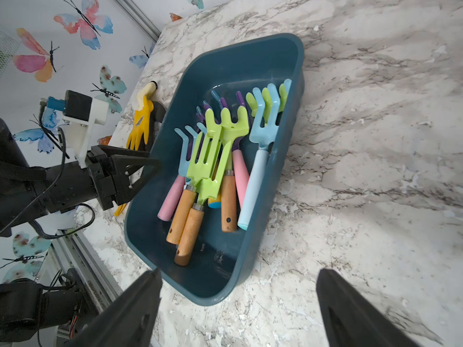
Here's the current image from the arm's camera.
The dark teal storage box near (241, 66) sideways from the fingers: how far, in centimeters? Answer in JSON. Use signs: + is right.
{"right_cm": 1.0}
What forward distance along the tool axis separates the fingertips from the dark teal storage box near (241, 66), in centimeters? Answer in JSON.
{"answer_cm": 33.4}
